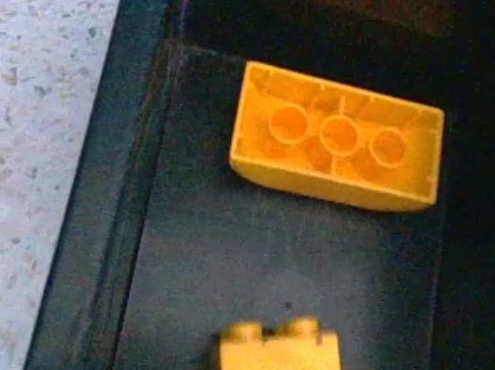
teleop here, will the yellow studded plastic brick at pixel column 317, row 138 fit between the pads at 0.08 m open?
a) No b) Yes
b
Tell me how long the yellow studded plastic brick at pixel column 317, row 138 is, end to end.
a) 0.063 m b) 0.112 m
a
